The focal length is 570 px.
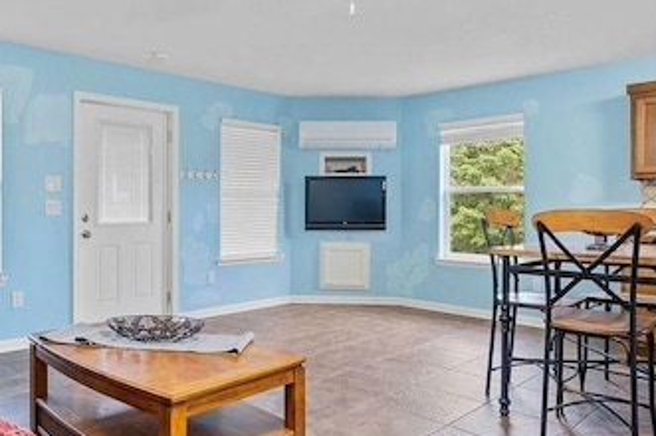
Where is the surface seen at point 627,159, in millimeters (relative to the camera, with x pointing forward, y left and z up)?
(5008, -2391, 488)

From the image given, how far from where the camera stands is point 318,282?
6.46m

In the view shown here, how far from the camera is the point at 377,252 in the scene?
6451mm

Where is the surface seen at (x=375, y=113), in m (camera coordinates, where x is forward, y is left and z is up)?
(6.40, -0.49, 1.16)

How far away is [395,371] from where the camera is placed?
3883mm

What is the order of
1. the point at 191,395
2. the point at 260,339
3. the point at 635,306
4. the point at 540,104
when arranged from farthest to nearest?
the point at 540,104 > the point at 260,339 > the point at 635,306 > the point at 191,395

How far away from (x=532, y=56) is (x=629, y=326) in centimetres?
279

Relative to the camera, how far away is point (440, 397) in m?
3.40

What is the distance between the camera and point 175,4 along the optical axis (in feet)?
11.1

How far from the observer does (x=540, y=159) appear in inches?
215

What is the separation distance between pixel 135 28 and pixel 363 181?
127 inches

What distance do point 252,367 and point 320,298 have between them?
14.1 ft

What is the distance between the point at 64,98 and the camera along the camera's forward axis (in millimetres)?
4309

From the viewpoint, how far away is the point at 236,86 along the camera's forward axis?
573 cm

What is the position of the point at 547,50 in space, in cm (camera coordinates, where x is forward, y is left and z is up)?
(466, -167, 131)

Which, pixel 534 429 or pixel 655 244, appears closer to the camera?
pixel 534 429

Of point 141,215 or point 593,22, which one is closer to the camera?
point 593,22

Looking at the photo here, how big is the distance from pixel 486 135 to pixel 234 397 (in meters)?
4.49

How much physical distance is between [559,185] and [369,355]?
2429 millimetres

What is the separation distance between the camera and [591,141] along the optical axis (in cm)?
520

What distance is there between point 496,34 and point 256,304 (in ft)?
11.4

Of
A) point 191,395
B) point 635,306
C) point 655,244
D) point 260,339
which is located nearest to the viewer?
point 191,395
